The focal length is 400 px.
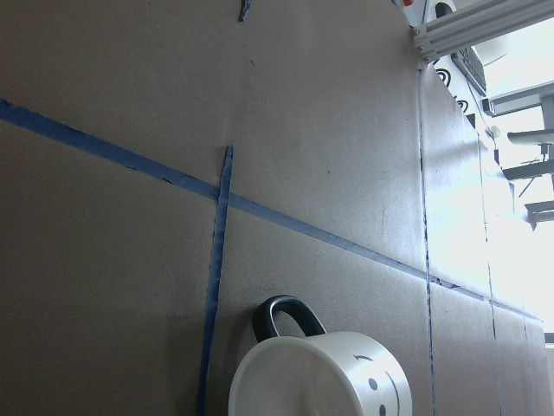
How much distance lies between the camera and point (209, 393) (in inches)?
9.95

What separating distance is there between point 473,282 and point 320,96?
53.0 cm

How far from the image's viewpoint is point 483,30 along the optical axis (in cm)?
64.1

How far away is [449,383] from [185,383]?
49.7cm

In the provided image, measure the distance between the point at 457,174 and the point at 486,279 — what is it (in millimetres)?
229

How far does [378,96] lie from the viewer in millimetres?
563

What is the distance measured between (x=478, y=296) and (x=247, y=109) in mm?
666

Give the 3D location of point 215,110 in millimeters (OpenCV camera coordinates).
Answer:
(-44, -71, 286)

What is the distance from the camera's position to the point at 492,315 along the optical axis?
842 mm

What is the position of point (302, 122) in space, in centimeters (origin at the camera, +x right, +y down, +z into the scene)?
(2.4, -8.4, 38.7)

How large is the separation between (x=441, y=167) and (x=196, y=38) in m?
0.593

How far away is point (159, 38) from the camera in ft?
0.829

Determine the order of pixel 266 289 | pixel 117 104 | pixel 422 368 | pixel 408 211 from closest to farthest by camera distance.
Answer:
pixel 117 104, pixel 266 289, pixel 422 368, pixel 408 211

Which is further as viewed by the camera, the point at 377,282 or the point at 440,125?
the point at 440,125

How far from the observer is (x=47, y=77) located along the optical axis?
0.191 metres

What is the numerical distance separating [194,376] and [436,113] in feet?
2.420

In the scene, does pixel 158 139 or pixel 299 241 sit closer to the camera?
pixel 158 139

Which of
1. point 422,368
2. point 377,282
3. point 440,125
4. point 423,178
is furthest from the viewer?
point 440,125

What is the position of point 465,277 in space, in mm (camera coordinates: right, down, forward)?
(336, 120, 720)

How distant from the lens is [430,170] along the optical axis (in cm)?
69.8

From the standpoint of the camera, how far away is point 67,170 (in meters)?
0.195

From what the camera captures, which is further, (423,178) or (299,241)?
(423,178)

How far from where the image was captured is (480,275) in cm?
80.4
